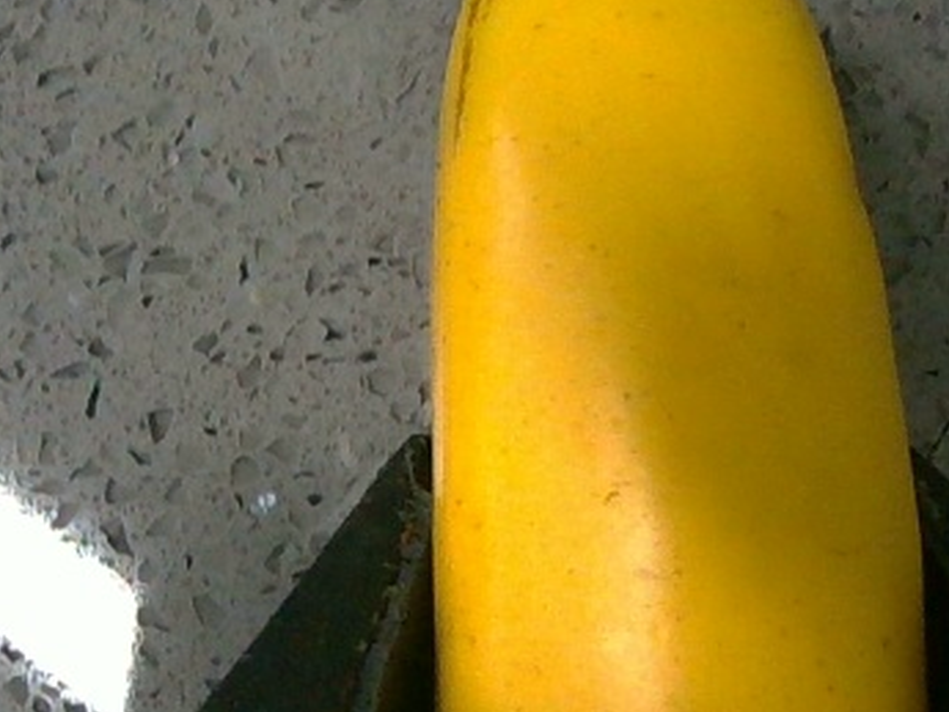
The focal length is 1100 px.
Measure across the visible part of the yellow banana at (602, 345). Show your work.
Physical size ≈ 3.3 cm
Edges: (436, 347), (890, 343)
Apparent size = sqrt((890 - 436)^2 + (347 - 343)^2) = 454 px
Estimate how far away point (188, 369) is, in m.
0.106
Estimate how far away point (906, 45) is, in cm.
12.1
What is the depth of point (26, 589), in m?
0.102
